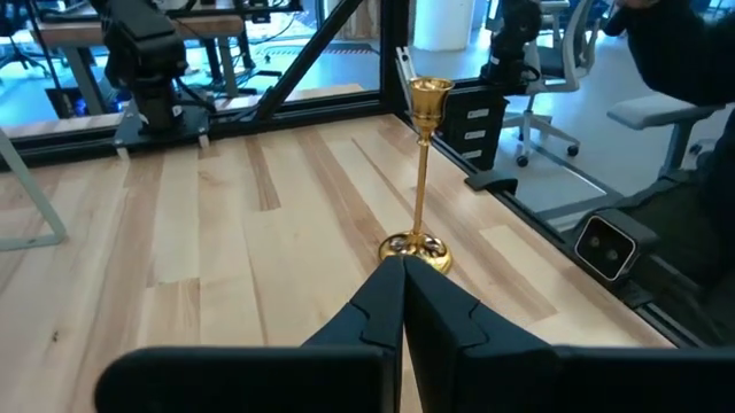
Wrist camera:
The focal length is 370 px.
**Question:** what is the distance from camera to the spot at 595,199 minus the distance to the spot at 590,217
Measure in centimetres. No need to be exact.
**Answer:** ~163 cm

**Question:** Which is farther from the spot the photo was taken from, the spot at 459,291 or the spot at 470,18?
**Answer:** the spot at 470,18

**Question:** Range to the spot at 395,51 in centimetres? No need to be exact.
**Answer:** ~59 cm

